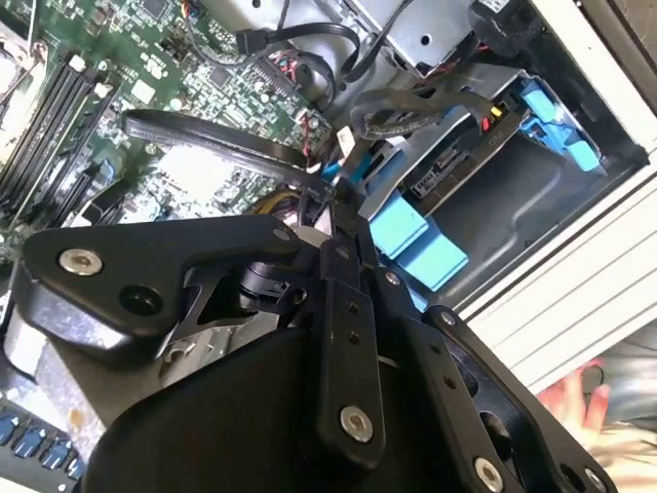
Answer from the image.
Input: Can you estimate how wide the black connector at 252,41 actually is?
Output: I'd estimate 1.9 cm.
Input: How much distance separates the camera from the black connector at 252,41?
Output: Its depth is about 25.8 cm.
